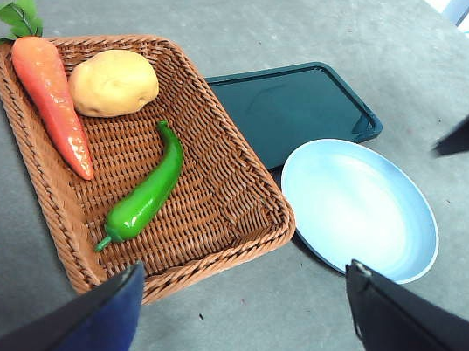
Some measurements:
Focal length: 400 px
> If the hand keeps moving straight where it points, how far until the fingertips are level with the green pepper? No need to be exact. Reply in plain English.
Estimated 8 in.
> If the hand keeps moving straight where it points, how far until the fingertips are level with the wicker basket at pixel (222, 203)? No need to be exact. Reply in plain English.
Estimated 11 in.
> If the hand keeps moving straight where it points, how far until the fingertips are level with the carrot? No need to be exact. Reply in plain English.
Estimated 10 in.
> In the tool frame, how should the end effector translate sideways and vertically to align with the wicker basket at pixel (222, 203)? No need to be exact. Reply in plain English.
Move the gripper 1 in left and 3 in down.
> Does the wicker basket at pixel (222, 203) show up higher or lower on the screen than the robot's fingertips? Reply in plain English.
In the picture, the wicker basket at pixel (222, 203) appears higher than the robot's fingertips.
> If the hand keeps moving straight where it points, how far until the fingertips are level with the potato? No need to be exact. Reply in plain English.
Estimated 11 in.
